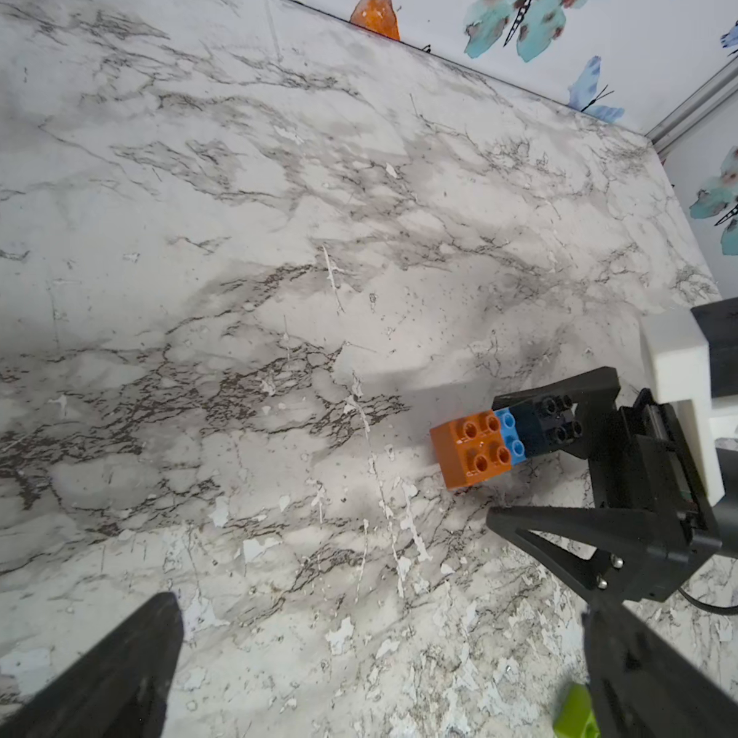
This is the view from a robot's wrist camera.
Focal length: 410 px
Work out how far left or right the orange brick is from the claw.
Right by 47 mm
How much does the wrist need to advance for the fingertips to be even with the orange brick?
122 mm
